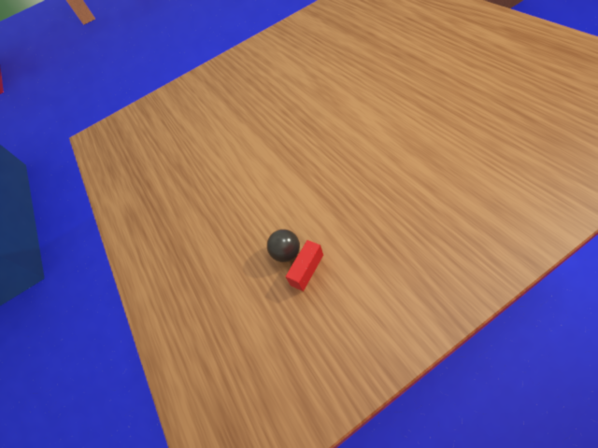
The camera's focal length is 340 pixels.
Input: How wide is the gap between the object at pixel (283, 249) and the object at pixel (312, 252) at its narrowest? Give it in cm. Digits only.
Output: 0.6
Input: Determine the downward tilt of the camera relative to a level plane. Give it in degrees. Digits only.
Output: 54
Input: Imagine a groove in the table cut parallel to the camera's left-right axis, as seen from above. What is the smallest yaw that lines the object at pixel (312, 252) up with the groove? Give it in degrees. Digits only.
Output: 60
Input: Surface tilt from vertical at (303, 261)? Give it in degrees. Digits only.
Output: 89
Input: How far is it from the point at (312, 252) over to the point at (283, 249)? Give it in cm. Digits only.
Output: 3.6
